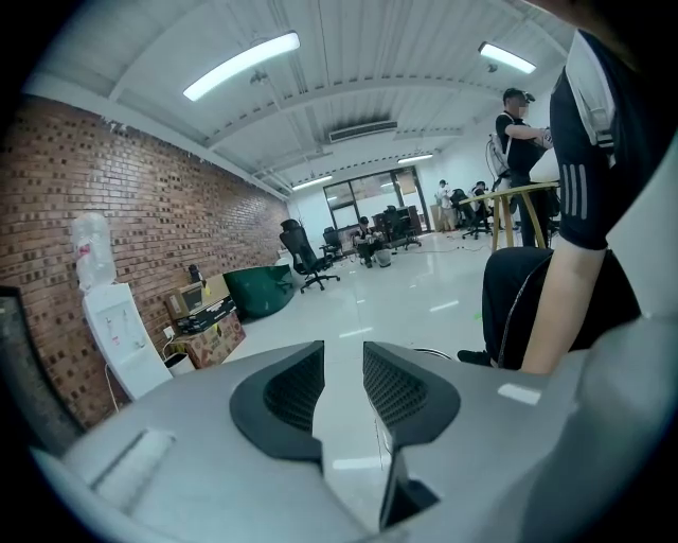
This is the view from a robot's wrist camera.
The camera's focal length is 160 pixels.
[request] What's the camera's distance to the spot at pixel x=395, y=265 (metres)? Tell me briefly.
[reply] Approximately 2.6 m.
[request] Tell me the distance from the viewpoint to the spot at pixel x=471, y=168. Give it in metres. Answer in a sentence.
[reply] That's 3.1 m.
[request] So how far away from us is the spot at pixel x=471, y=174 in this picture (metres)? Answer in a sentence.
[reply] I'd estimate 3.2 m.
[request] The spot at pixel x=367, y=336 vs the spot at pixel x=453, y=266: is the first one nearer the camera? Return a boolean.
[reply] true
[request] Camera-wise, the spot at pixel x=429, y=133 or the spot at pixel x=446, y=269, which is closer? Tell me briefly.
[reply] The spot at pixel x=446, y=269, it seems.
